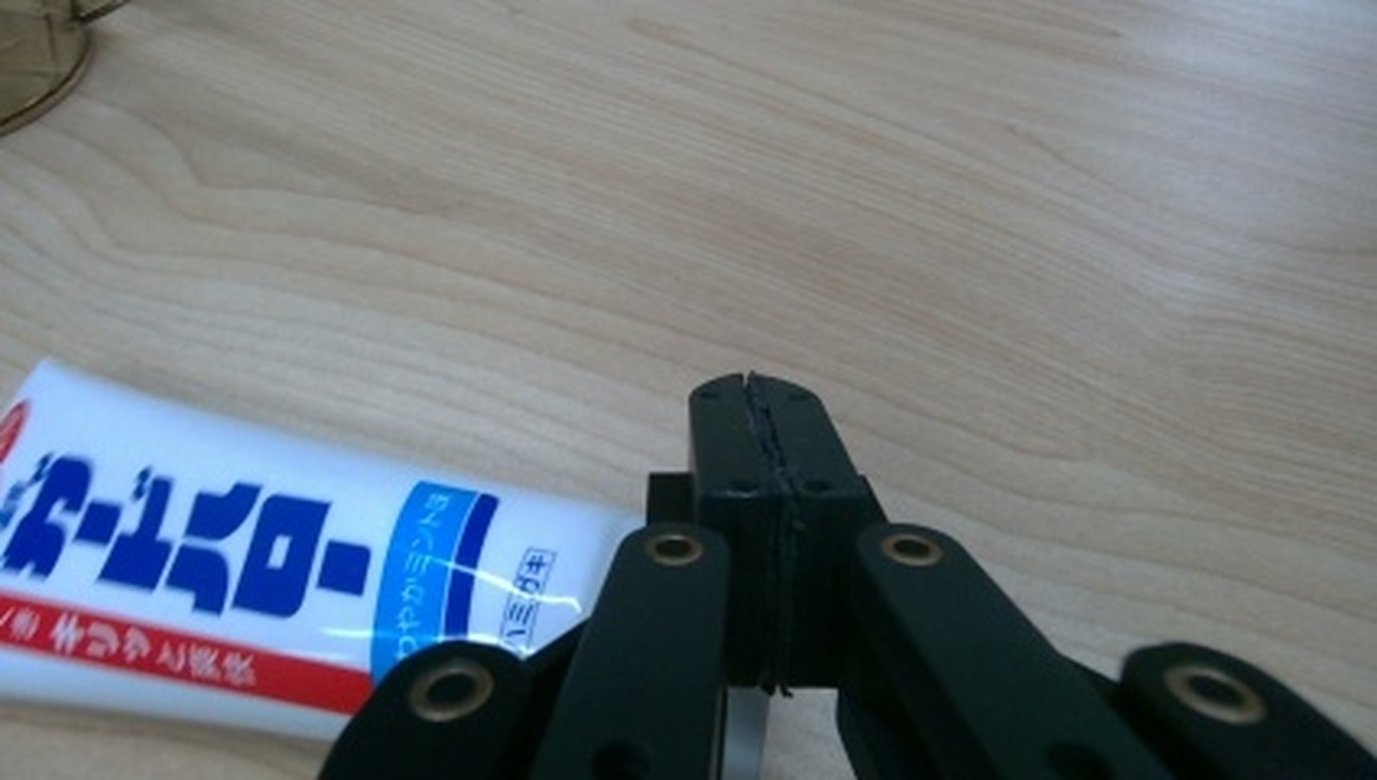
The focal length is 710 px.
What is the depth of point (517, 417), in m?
0.150
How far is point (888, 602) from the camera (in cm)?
6.3
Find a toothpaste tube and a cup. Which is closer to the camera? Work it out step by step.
Toothpaste tube: at (241, 560), depth: about 11.1 cm
Cup: at (43, 37), depth: about 18.8 cm
Compare the depths: 11.1 < 18.8
Answer: toothpaste tube
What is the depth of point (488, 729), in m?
0.051
